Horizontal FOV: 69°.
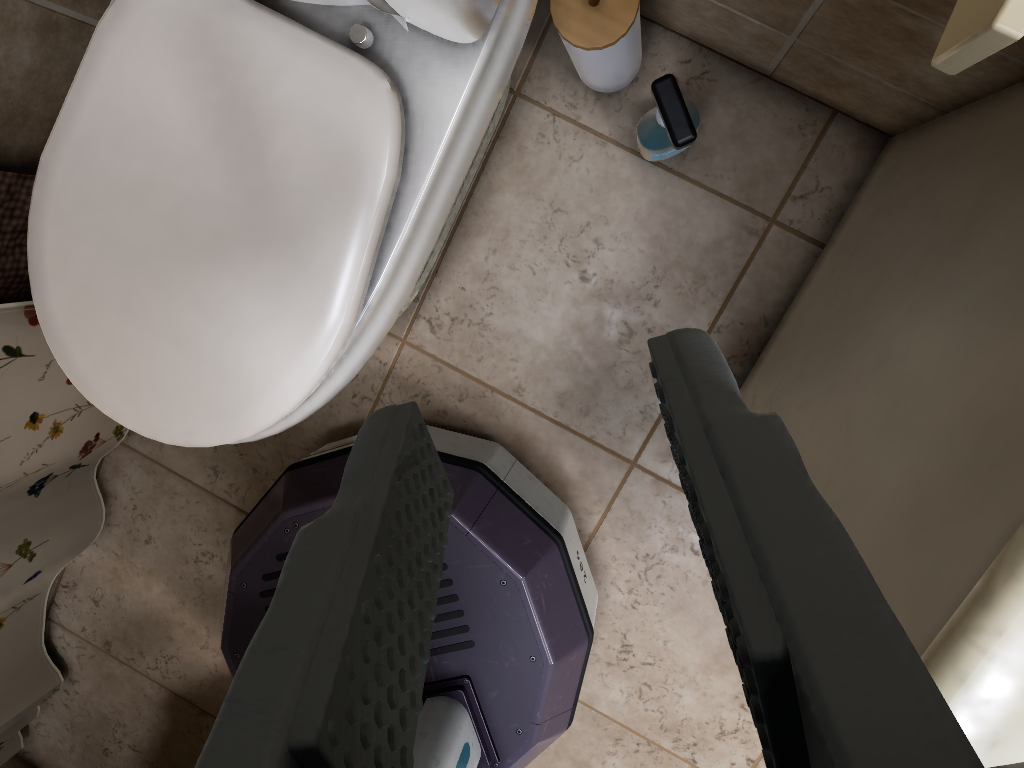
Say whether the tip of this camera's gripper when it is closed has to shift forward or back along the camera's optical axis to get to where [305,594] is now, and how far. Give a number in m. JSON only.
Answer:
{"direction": "back", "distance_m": 0.053}

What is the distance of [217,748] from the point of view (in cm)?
7.5

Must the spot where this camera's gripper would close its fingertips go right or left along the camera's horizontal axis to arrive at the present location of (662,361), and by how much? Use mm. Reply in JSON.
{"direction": "right", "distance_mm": 18}

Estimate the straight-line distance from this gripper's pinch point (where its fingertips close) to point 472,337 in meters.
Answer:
1.00

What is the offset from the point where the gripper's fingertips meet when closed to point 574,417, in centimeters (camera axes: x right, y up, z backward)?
(9.0, -5.0, -99.1)

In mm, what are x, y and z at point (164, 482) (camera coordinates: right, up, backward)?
(-608, -172, -1296)

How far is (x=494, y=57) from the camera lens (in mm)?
707

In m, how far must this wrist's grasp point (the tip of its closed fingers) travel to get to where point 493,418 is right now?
1.02

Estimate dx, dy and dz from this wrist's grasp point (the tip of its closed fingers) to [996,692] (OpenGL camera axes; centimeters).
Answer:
(19.2, -12.5, -15.7)

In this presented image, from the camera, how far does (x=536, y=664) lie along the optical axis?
95.0 centimetres

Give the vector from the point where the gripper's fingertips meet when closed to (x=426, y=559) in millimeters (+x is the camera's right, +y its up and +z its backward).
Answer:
(-20, -27, 28)

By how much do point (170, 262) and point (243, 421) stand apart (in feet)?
0.57

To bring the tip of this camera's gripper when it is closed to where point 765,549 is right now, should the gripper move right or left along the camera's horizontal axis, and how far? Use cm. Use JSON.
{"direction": "right", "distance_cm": 2.0}

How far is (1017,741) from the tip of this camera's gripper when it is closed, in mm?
296

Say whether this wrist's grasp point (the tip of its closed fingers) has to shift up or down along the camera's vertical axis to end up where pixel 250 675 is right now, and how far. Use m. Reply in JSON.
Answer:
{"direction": "down", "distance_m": 0.031}

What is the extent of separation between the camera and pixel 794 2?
0.71 m

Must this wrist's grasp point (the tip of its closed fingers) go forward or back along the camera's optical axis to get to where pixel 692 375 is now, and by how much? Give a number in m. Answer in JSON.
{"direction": "back", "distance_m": 0.035}

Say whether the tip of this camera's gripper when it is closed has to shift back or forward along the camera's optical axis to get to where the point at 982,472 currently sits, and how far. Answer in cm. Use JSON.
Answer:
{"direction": "forward", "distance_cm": 25.0}

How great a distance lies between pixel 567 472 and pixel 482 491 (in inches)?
8.81

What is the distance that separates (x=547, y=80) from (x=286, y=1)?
44.0cm
